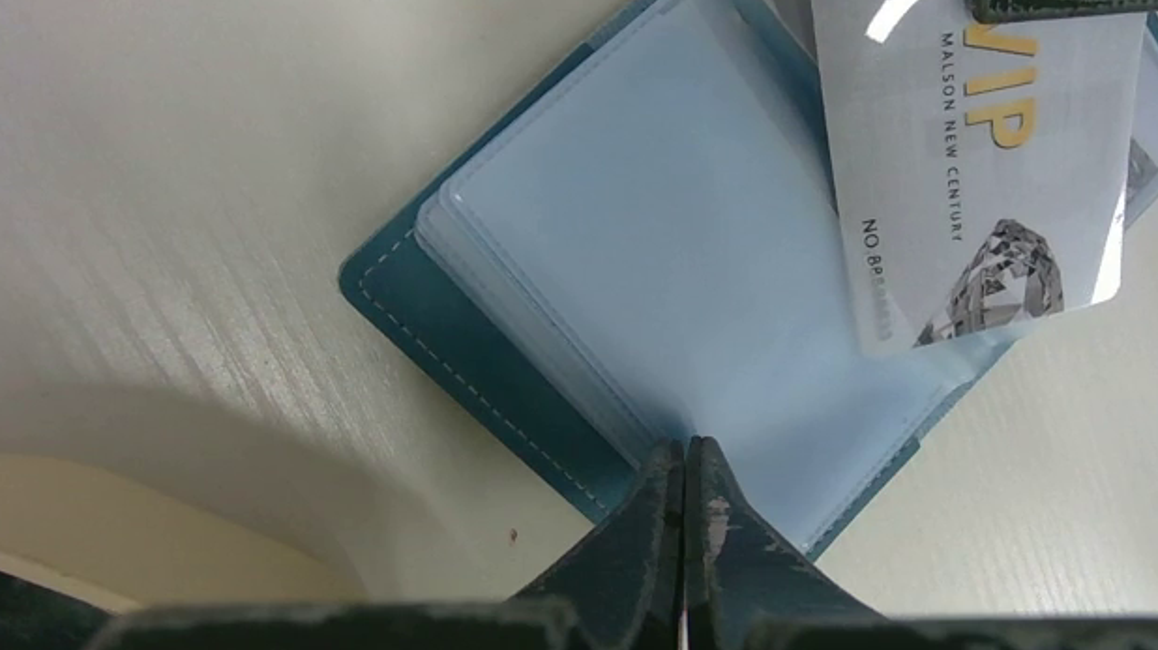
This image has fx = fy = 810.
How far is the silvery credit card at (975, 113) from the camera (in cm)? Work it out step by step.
Real span ≈ 5.6 cm
Edges: (826, 132), (1135, 94)
Span in the image = √((1135 - 826)² + (132 - 94)²) = 311 px
Distance = focal length · real span / span in the image = 810 · 5.6 / 311 = 14.6 cm
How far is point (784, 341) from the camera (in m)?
0.152
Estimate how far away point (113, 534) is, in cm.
10.2
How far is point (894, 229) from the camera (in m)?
0.150
